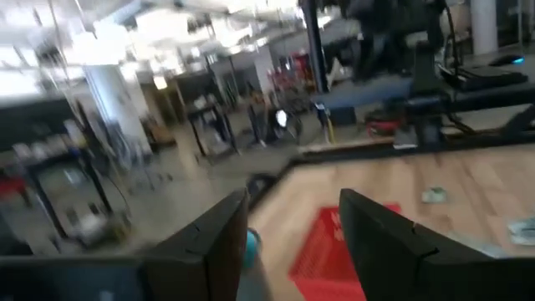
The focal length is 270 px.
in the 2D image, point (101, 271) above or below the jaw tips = below
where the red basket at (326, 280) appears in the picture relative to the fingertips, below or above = below
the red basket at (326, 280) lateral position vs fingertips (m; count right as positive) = +0.048
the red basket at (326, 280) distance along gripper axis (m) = 0.121
